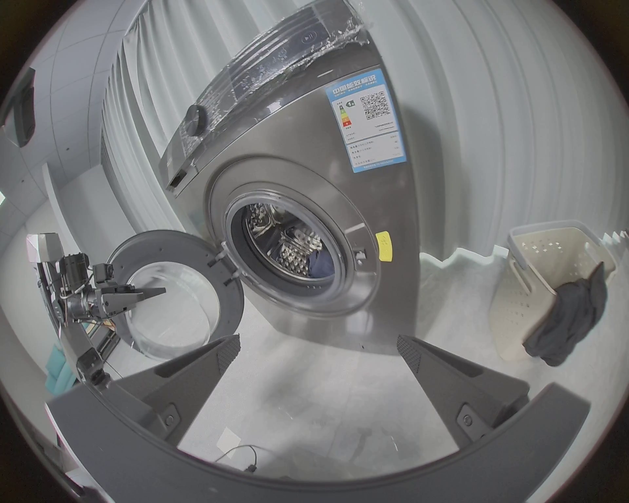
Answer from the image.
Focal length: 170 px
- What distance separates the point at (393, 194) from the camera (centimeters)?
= 20.0
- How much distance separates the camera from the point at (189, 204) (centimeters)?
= 39.4
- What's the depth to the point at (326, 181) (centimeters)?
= 22.8
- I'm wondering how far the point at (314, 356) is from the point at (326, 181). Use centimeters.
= 64.9
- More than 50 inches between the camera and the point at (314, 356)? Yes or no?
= No.
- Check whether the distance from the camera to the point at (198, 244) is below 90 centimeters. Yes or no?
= Yes.
